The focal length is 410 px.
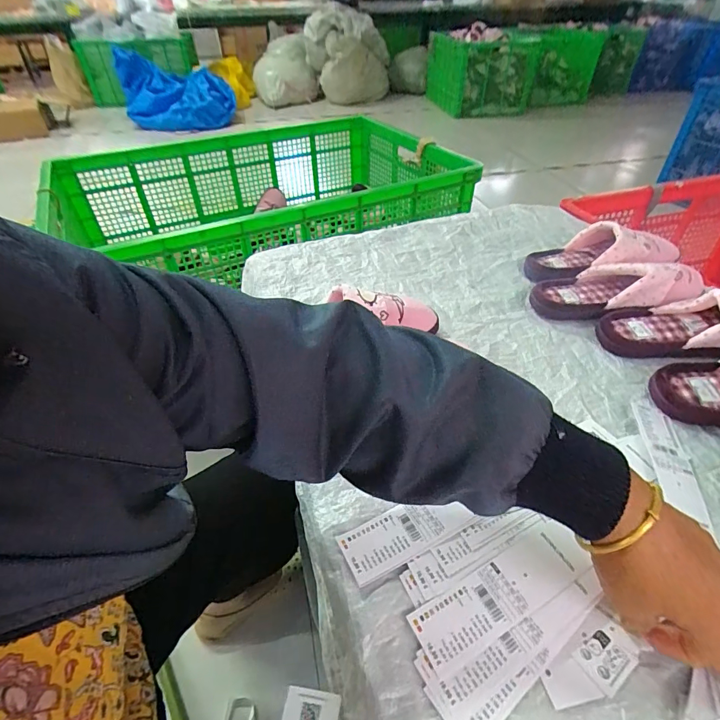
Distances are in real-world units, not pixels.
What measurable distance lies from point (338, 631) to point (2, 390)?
33.4cm

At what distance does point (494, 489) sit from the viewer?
241 mm

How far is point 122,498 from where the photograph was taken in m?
0.211

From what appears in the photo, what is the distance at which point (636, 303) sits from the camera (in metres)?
0.560

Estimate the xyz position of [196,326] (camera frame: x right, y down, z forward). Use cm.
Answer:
(-8.1, -1.7, 20.1)

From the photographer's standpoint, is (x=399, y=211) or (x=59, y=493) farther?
(x=399, y=211)

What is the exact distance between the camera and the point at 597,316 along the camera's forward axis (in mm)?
572

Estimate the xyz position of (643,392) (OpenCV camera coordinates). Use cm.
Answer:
(33.4, 3.8, 48.2)

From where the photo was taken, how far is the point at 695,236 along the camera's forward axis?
1.038 meters

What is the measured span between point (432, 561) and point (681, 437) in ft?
1.017

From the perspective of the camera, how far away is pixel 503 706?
0.274m

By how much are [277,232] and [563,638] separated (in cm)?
81.5

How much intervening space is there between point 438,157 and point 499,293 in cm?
68.4

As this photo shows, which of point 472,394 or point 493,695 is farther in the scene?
point 493,695

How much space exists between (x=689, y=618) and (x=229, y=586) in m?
0.652

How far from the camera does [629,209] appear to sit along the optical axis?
93.5 cm

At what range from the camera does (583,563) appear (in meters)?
0.339

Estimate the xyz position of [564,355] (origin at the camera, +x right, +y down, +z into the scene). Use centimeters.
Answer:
(26.6, -0.6, 53.2)

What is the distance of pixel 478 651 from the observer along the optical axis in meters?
0.295

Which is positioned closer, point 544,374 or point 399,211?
point 544,374

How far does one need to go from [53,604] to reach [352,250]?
62.7 centimetres

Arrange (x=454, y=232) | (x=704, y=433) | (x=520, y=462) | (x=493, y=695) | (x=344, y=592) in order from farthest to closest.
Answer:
(x=454, y=232)
(x=704, y=433)
(x=344, y=592)
(x=493, y=695)
(x=520, y=462)

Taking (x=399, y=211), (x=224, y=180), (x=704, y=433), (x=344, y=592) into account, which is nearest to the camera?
(x=344, y=592)
